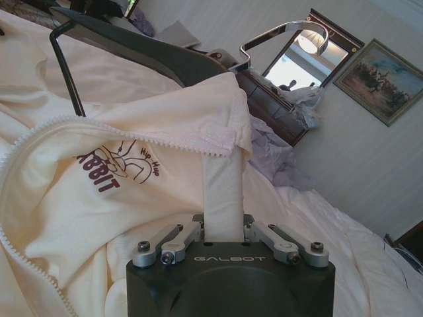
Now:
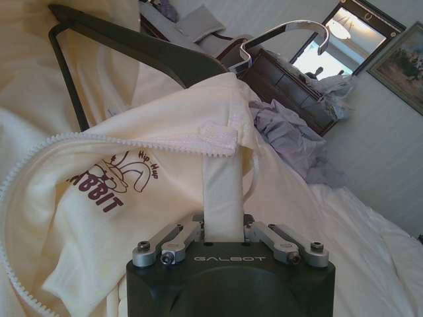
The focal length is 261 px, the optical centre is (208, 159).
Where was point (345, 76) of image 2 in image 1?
[313, 87]
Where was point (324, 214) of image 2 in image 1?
[288, 213]
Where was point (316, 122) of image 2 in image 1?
[290, 131]
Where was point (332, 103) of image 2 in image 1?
[302, 113]
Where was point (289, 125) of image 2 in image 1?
[256, 132]
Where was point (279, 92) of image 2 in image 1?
[253, 103]
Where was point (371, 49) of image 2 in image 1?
[337, 63]
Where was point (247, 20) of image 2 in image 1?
[221, 36]
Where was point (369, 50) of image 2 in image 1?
[335, 64]
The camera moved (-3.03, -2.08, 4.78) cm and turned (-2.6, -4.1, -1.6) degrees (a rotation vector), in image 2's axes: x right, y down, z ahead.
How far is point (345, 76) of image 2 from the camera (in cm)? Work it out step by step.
Same point in image 1: (313, 87)
Lens distortion: small
Corrected for the turn = (313, 87) rotated by (2.6, 4.1, 1.6) degrees = (339, 75)
Disparity in x = 339 - 345 = -6 px, too small to triangulate
Depth by eye ≈ 259.0 cm
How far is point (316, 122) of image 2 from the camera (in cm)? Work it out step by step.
Same point in image 1: (290, 131)
Lens distortion: small
Corrected for the turn = (290, 131) rotated by (2.6, 4.1, 1.6) degrees = (313, 121)
Disparity in x = 313 - 316 = -3 px, too small to triangulate
Depth by eye ≈ 262.5 cm
